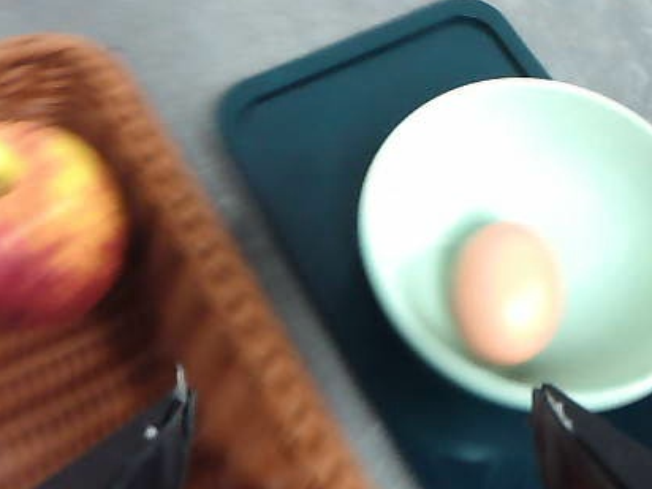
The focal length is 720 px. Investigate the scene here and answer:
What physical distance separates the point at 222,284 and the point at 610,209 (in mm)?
178

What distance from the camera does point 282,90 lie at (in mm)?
355

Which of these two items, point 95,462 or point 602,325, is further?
point 602,325

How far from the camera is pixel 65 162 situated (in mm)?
252

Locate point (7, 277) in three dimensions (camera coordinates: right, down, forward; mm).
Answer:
(-104, 11, 244)

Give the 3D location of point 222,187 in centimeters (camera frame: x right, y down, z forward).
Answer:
(-4.8, -2.6, 33.6)

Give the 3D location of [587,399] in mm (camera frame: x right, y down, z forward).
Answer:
(90, 54, 244)

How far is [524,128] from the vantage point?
12.35 inches

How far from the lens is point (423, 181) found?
0.30m

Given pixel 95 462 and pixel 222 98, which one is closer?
pixel 95 462

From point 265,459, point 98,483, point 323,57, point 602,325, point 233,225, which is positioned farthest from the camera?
point 323,57

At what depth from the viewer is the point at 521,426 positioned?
296mm

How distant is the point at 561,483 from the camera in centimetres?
11.0

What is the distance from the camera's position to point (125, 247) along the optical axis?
282 mm

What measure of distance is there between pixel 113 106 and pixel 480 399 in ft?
0.61

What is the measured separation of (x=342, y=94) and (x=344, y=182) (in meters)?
0.05

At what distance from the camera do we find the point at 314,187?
33.6 centimetres

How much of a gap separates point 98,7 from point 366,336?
0.720ft

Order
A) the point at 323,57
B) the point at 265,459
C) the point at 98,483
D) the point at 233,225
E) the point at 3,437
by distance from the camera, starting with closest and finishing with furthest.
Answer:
the point at 98,483 < the point at 265,459 < the point at 3,437 < the point at 233,225 < the point at 323,57

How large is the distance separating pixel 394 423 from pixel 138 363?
10.6 cm

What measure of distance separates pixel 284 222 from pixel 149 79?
0.10 metres

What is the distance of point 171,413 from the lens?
0.382 ft

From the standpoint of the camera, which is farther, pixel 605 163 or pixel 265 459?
pixel 605 163
